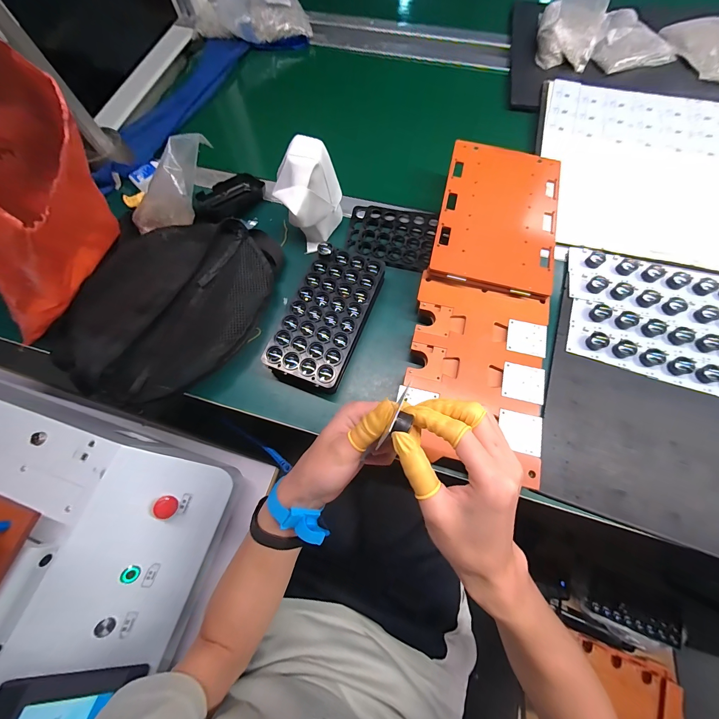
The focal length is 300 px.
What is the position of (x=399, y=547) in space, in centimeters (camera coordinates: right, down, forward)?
(5.7, 26.7, 42.8)

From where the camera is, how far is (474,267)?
0.397 meters

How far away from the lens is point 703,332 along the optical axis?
0.400 metres

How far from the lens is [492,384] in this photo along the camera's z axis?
14.41 inches

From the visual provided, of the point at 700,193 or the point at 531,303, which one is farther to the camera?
the point at 700,193

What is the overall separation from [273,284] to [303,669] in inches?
19.48

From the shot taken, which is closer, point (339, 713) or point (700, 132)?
point (339, 713)

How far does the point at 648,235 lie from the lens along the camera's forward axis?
1.517 ft

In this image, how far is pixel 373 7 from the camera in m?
1.030

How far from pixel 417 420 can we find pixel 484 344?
0.650 ft

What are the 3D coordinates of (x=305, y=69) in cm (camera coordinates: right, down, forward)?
(-12.8, -68.5, 71.5)

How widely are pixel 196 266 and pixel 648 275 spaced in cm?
63.8

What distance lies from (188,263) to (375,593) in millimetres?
524

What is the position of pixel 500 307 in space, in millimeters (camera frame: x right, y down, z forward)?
(184, -68, 395)

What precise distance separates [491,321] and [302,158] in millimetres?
321

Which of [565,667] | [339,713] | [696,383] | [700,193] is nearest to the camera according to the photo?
[565,667]

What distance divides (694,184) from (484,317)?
43.8 centimetres

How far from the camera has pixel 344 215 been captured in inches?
19.61

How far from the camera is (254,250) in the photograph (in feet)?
1.471

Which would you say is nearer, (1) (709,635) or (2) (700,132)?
(2) (700,132)

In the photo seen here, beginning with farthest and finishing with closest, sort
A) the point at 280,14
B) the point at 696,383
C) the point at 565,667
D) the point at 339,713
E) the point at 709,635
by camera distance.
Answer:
the point at 709,635, the point at 280,14, the point at 696,383, the point at 339,713, the point at 565,667

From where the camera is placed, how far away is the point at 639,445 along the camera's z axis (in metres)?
0.365

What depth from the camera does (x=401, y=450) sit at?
0.218 meters
